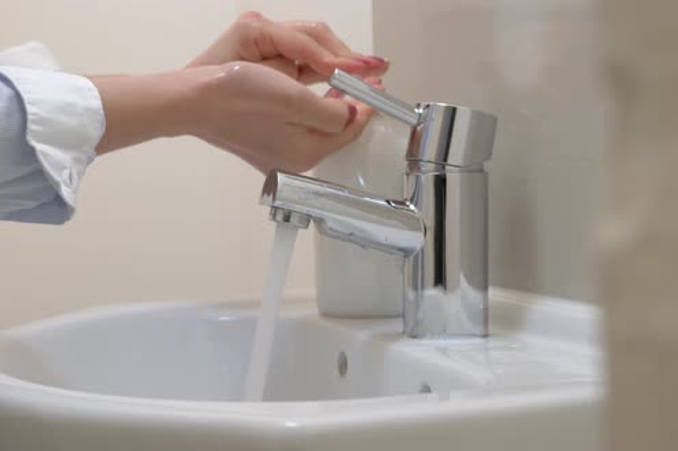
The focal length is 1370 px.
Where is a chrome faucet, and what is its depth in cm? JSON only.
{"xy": [418, 216], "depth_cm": 88.5}
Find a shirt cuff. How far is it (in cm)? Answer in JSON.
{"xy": [58, 124], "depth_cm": 80.4}
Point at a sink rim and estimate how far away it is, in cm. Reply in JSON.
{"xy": [292, 410], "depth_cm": 66.5}
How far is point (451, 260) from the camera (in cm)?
88.6
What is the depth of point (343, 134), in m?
0.95
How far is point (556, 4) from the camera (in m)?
0.89
